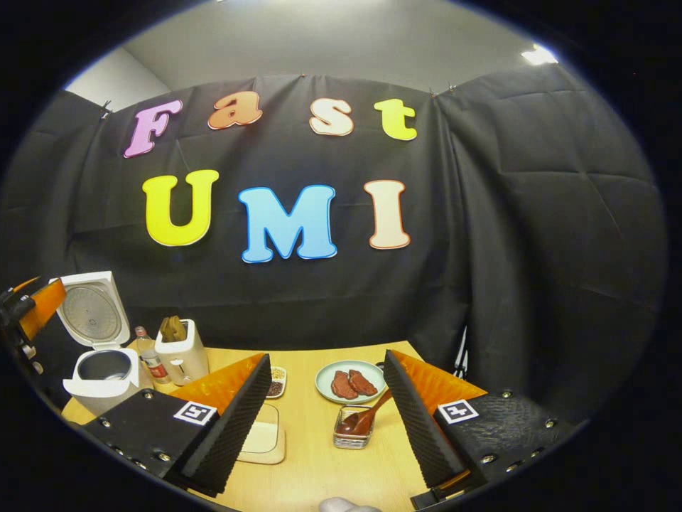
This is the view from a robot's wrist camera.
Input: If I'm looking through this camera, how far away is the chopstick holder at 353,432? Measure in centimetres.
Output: Around 30.5 cm.
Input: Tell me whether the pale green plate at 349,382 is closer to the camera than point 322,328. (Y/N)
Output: Y
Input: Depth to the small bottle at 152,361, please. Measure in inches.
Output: The depth is 15.7 in.
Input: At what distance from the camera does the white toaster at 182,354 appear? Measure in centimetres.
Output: Estimated at 43.5 cm.
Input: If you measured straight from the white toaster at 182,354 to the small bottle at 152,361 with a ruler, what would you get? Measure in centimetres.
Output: Close to 11.7 cm.
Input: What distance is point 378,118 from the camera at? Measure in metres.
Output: I'd say 0.869 m.
